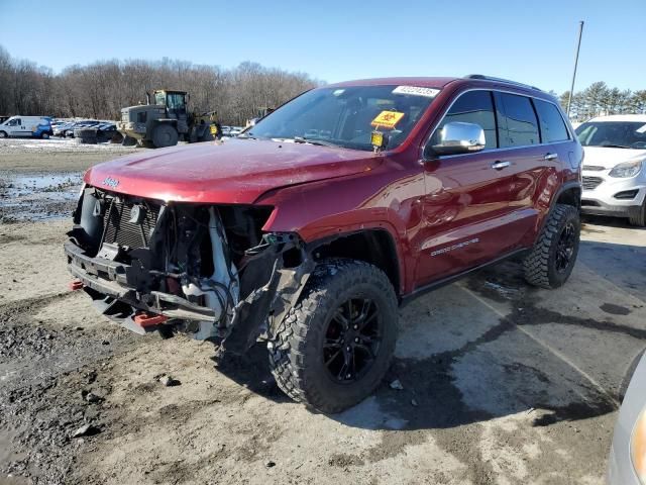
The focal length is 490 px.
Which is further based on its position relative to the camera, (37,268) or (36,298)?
(37,268)

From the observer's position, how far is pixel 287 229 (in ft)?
7.91

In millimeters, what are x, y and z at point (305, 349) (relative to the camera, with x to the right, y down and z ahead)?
(-92, 555, 2533)

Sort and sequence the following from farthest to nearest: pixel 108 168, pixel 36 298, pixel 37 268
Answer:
1. pixel 37 268
2. pixel 36 298
3. pixel 108 168

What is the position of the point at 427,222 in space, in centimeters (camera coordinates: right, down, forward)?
(70, -13, 323)

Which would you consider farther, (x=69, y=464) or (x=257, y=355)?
(x=257, y=355)

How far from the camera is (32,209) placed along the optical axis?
856cm

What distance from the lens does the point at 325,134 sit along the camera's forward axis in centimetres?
353

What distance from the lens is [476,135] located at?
3139 mm

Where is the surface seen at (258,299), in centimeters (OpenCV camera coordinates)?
(-33, 29, 249)

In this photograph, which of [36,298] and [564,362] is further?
[36,298]

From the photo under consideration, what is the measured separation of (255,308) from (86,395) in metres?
1.32

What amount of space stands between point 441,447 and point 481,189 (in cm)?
195

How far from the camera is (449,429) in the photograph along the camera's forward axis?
2.75 meters

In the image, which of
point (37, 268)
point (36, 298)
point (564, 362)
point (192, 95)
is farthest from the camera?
point (192, 95)

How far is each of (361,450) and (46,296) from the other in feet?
11.1

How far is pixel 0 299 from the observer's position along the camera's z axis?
4.36m

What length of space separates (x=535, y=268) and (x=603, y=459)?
2.60 m

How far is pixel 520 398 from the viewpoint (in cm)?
307

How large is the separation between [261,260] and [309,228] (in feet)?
0.99

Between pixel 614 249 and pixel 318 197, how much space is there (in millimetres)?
6043

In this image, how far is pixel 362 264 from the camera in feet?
9.25

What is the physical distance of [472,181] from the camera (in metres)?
3.60
